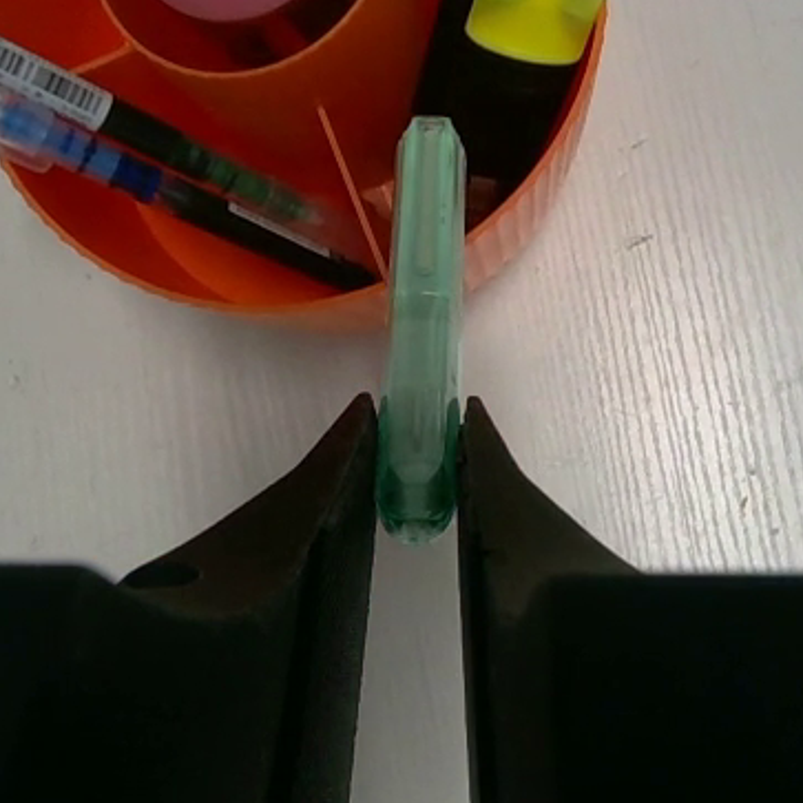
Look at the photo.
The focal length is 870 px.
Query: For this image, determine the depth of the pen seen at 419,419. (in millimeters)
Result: Roughly 134 millimeters.
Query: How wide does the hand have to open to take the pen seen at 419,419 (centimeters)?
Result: Roughly 1.1 centimeters.
